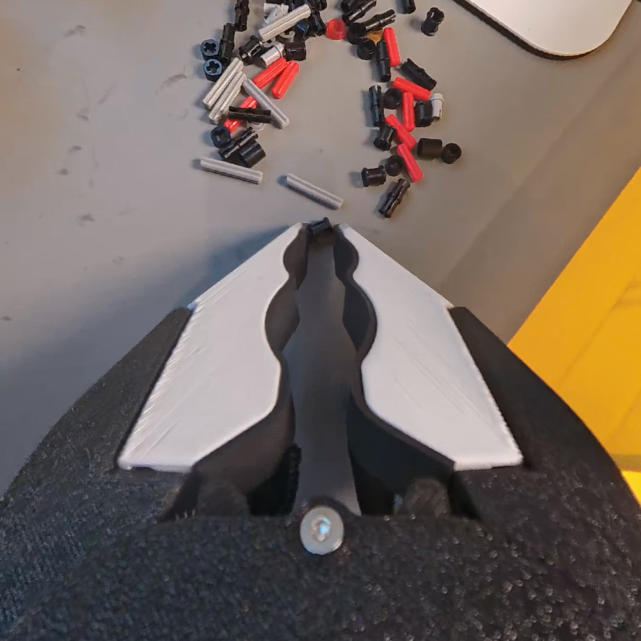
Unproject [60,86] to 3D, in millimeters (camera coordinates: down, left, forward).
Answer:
(-90, 99, 145)

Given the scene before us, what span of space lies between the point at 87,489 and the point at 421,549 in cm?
4.8

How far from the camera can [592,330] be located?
4.19 inches

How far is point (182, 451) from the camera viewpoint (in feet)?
0.224

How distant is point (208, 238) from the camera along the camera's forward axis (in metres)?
0.150

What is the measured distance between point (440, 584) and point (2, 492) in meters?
0.150

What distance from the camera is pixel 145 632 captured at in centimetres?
4.8

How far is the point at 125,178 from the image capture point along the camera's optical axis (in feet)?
0.483

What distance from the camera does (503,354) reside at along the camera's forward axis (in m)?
0.084

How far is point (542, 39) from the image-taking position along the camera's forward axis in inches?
6.32

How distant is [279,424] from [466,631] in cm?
3.8

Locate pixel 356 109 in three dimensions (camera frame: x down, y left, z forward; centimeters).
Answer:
(-8.8, -1.5, 15.6)

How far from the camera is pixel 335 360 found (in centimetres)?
15.4

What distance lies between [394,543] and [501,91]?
0.181 metres

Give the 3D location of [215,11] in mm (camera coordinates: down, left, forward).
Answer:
(-128, 44, 151)

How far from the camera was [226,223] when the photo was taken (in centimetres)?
15.1

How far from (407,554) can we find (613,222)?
152 mm
